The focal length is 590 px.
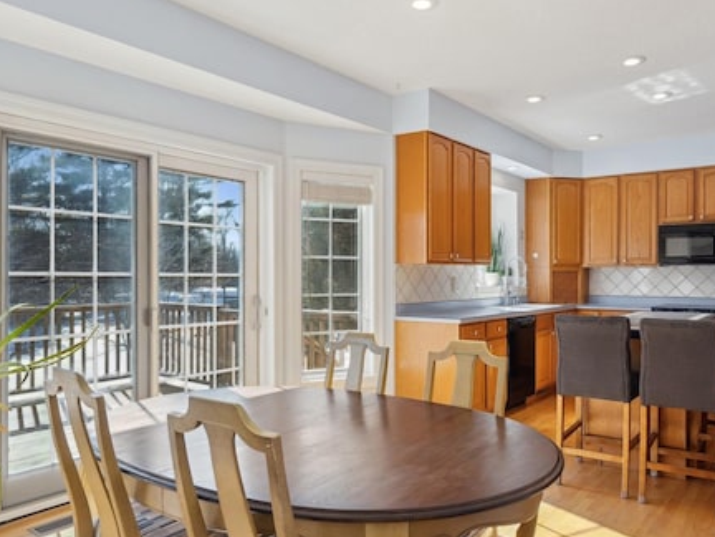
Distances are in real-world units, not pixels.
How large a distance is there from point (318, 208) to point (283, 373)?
1.26 metres

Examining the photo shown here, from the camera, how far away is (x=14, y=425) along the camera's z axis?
126 inches

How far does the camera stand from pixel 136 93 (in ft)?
11.4

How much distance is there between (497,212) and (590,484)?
3.79 m

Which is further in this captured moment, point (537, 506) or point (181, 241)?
point (181, 241)

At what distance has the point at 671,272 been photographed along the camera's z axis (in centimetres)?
606

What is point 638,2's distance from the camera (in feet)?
9.35

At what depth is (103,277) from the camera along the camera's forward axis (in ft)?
11.4

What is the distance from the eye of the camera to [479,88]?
4.36m

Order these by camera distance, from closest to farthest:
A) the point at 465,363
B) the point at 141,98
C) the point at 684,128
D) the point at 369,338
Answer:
the point at 465,363 < the point at 369,338 < the point at 141,98 < the point at 684,128

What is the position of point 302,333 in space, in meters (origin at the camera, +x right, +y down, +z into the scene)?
(-0.40, 0.48, 4.42)

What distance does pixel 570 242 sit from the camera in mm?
6345

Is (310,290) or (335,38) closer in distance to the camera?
(335,38)

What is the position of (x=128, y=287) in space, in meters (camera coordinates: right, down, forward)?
(-1.33, 0.11, 3.61)

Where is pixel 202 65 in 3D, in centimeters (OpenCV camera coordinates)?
(-82, -109, 324)

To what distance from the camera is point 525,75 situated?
4009 millimetres

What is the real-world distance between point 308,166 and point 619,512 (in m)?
3.04

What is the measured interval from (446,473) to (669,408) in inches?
94.6

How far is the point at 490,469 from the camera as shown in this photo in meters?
1.54

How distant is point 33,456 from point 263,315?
1.58 m

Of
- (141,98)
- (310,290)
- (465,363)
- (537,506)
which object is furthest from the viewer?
(310,290)

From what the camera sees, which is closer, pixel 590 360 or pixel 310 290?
pixel 590 360

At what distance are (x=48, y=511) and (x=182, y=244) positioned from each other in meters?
1.62
